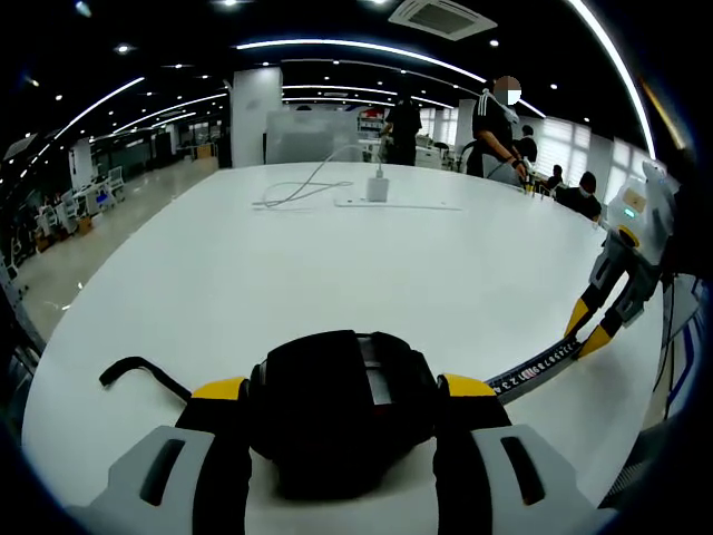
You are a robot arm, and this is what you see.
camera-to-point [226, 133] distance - 143.3 inches
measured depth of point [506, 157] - 41.9 inches
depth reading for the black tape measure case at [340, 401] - 2.6 inches
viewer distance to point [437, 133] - 204.5 inches
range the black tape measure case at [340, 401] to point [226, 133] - 203.2 inches
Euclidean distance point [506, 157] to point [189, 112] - 233.1 inches
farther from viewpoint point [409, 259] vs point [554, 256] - point [554, 256]
